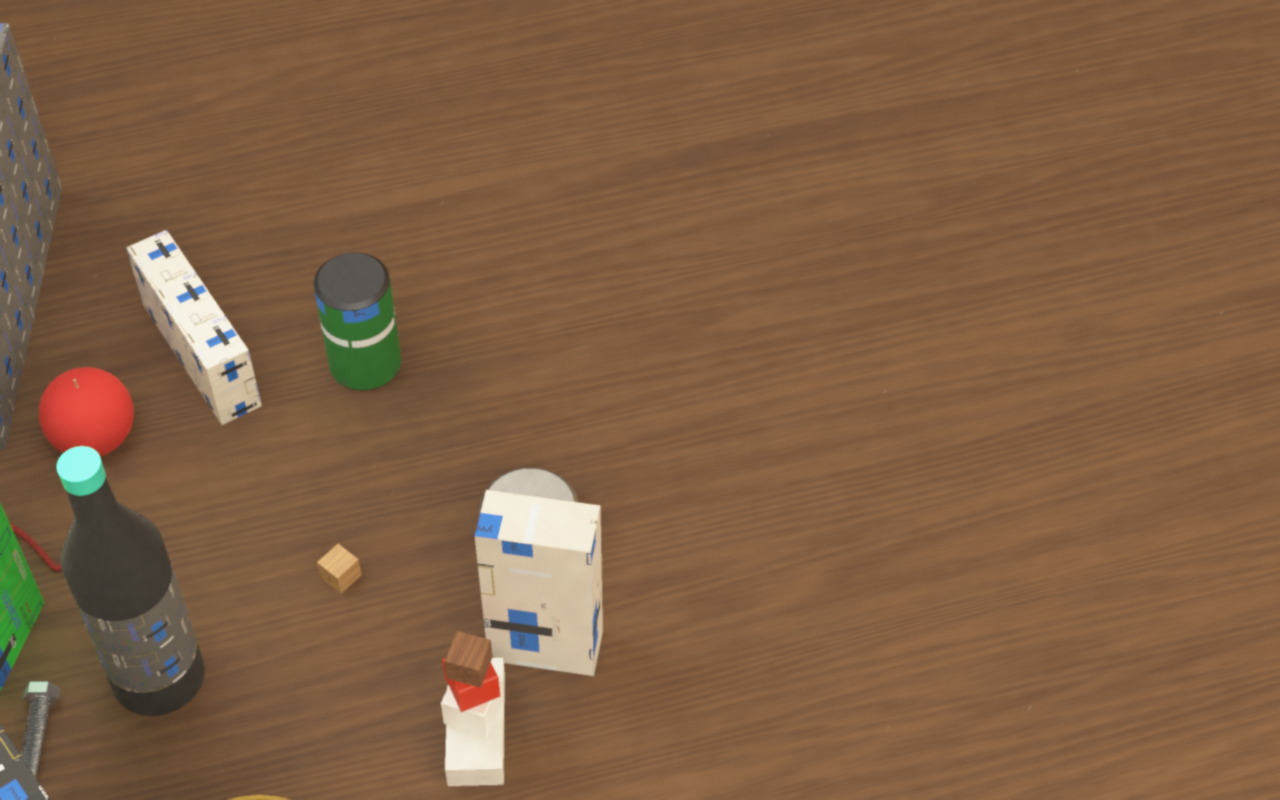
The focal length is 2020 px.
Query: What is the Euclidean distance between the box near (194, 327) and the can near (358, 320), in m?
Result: 0.15
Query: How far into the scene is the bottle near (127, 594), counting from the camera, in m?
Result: 1.49
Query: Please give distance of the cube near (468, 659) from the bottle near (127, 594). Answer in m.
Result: 0.26
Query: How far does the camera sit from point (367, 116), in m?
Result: 2.04
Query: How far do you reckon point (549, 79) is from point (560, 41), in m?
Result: 0.06
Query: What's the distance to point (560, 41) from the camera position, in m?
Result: 2.11
